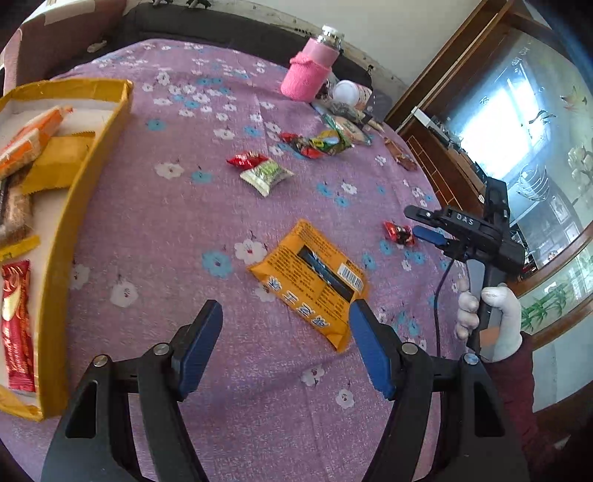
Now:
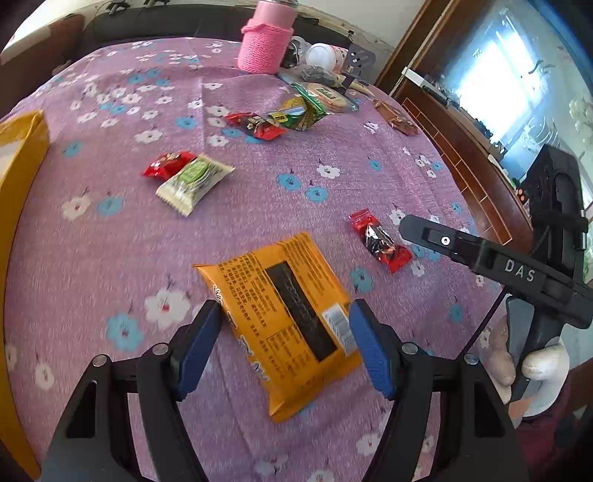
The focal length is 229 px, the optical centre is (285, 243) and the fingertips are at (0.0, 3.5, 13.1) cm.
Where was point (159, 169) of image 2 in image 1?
[246, 161]
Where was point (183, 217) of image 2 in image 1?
[260, 197]
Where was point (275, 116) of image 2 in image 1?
[314, 141]
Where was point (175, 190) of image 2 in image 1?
[256, 178]
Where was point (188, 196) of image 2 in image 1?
[267, 184]
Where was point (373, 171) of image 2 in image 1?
[380, 194]
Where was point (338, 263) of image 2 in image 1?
[355, 248]
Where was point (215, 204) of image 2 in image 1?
[279, 193]
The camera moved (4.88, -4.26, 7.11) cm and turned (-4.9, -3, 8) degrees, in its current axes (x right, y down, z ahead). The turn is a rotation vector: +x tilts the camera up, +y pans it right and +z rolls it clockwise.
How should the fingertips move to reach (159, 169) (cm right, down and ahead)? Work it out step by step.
Same point in image 1: (246, 161)
Lens distortion: too large to triangulate
Depth ≈ 14.0 cm
Right of the camera ≈ -9.0 cm
Down from the camera ≈ -5.3 cm
From the fingertips = (right, down, depth) - fingertips = (-9.0, -5.3, 14.0) - (0.0, 3.5, 13.1) = (-9.0, -8.8, 0.9) cm
If I closed now, would that point be between the fingertips? no
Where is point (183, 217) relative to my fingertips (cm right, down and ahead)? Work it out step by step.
Same point in image 1: (260, 197)
Lens distortion: too large to triangulate
Depth ≈ 14.6 cm
Right of the camera ≈ -7.0 cm
Down from the camera ≈ -1.7 cm
From the fingertips = (right, down, depth) - fingertips = (-7.0, -1.7, 14.6) - (0.0, 3.5, 13.1) = (-7.0, -5.2, 1.5) cm
If I closed now, would that point be between the fingertips? no
